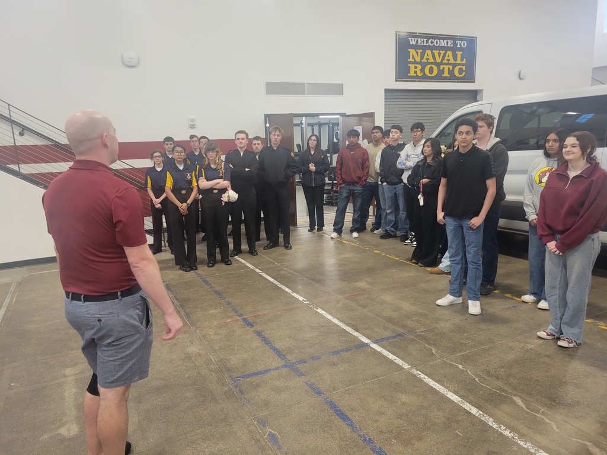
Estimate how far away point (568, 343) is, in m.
3.458
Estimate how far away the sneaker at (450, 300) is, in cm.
445.9
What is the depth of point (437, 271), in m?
5.269
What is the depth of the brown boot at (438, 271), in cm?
532.2
